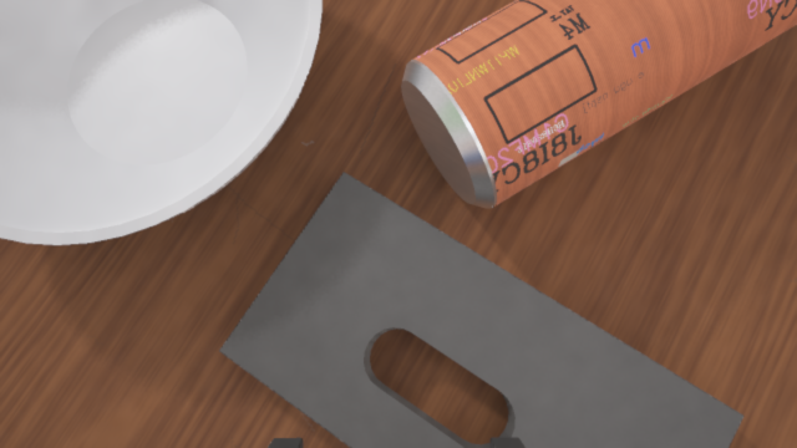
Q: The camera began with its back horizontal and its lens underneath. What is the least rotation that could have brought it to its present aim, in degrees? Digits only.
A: 14
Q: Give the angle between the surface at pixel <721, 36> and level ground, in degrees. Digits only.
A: 54
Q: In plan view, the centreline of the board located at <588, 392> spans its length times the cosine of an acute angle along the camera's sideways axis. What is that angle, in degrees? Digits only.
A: 33
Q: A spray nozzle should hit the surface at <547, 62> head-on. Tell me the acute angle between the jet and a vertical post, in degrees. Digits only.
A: 11
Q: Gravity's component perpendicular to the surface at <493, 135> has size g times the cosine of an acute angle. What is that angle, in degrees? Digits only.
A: 32
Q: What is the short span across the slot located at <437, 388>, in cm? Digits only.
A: 2.0
